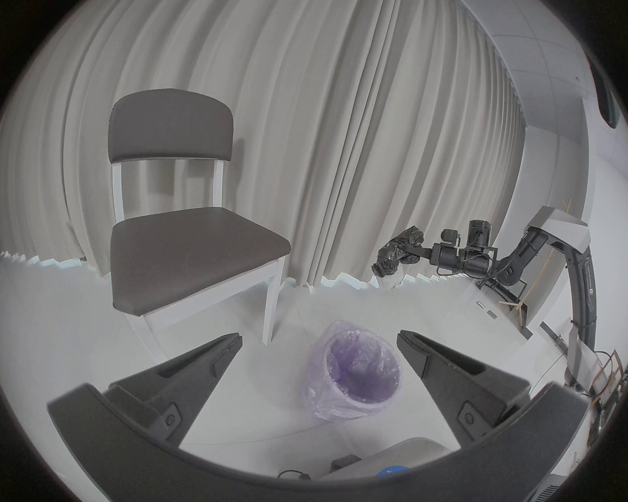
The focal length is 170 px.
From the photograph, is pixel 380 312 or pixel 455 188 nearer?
pixel 380 312

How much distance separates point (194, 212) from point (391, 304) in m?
1.15

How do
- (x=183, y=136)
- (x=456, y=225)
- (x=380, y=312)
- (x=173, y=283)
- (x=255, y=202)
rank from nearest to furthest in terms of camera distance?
1. (x=173, y=283)
2. (x=183, y=136)
3. (x=255, y=202)
4. (x=380, y=312)
5. (x=456, y=225)

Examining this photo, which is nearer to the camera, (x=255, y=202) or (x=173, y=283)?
(x=173, y=283)

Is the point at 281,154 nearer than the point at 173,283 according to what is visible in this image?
No

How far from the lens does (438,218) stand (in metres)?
1.17

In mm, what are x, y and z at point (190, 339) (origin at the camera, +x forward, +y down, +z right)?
(504, 331, -470)

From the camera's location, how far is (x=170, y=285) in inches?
7.69

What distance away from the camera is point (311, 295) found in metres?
0.94

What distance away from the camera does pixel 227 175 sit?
651 mm

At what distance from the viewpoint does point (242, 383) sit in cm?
43.9

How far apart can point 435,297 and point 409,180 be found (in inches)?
40.20

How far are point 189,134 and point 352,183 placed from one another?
74.4 cm

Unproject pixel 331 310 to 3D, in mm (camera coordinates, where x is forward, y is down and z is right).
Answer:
(867, 311, 89)

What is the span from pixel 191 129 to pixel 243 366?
0.78 metres

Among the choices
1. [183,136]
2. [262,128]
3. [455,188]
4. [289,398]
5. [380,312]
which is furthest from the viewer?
[455,188]

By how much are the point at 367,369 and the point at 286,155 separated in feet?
2.78

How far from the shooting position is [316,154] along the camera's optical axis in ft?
2.29

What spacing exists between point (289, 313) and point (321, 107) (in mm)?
910

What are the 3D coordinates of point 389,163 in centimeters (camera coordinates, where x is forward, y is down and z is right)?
(80.8, -48.0, 40.3)

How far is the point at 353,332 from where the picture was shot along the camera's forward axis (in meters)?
0.47

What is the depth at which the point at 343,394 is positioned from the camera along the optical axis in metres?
0.29

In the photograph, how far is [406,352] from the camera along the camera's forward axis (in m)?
0.07
